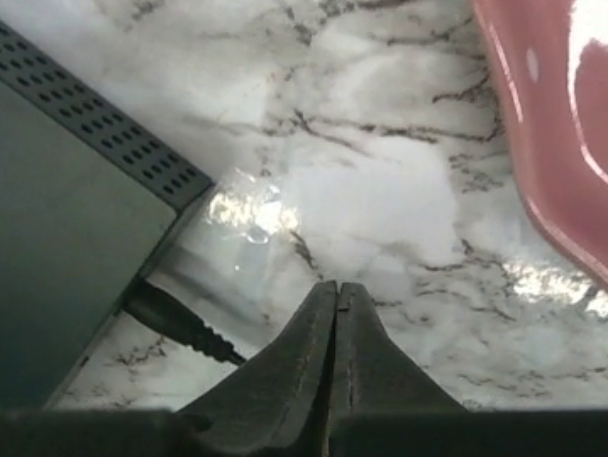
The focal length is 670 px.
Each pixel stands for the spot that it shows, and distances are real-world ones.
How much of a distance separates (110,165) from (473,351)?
93 millimetres

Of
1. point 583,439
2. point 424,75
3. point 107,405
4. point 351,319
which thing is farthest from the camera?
point 107,405

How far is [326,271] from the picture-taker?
0.519ft

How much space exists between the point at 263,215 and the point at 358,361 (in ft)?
0.212

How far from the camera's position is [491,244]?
15.0cm

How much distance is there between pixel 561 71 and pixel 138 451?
0.380 ft

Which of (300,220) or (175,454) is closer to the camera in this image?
(175,454)

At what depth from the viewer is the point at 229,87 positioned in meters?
0.148

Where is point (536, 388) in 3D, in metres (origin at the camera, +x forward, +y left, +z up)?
(0.159, -0.057, -0.039)

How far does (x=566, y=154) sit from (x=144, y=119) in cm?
9.2

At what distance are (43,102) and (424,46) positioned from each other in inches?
3.04

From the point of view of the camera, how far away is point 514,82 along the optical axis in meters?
0.116

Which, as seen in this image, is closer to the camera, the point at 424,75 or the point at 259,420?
the point at 259,420

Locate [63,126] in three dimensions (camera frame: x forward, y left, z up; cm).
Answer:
(13.0, 4.5, 2.0)

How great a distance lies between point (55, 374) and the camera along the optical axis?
148mm

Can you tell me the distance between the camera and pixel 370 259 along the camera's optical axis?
156 mm

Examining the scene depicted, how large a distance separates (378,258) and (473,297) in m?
0.024

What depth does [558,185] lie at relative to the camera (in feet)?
0.409

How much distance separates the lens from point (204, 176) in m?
0.152

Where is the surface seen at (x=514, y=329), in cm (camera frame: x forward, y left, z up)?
(15.5, -5.0, -2.4)

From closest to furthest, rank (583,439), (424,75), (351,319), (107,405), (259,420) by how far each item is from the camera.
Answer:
1. (583,439)
2. (259,420)
3. (351,319)
4. (424,75)
5. (107,405)

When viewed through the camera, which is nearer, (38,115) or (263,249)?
(38,115)

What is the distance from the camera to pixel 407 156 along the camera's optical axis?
0.482ft
